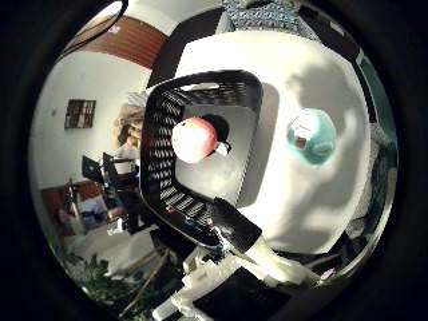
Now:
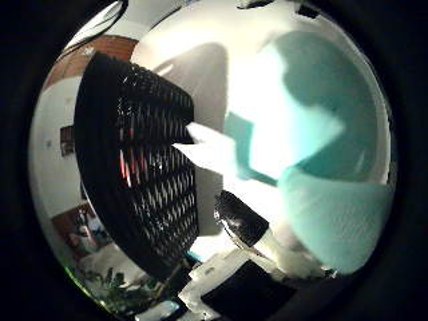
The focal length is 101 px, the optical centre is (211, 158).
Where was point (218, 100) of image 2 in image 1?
[272, 120]
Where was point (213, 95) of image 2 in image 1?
[269, 116]
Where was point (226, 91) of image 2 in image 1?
[277, 117]
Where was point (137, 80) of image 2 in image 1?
moved
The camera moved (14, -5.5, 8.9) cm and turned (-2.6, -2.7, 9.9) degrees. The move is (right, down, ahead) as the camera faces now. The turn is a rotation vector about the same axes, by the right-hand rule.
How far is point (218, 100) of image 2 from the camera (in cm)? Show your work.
In image 1: (272, 120)
Lens distortion: too large to triangulate
Depth by eye ≈ 12.9 cm
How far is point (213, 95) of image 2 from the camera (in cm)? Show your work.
In image 1: (269, 116)
Lens distortion: too large to triangulate
Depth by eye ≈ 13.1 cm
